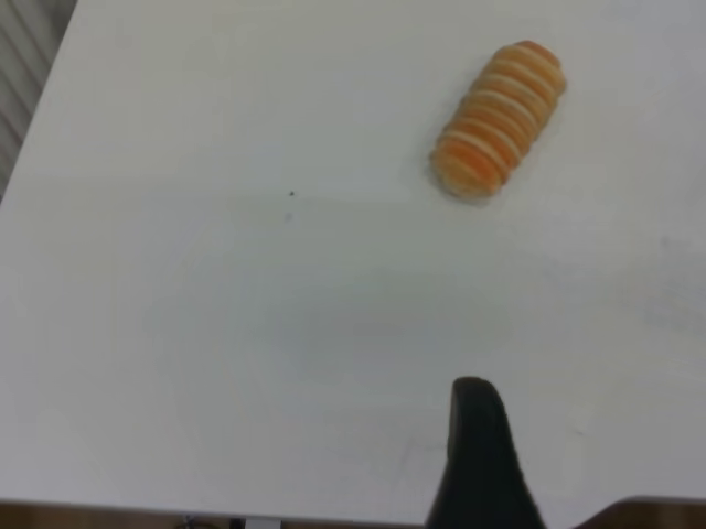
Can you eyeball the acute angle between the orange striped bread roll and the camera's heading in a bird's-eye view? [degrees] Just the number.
31
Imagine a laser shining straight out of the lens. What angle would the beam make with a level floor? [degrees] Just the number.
62
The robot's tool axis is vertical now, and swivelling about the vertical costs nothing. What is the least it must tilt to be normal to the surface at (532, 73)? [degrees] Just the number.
15
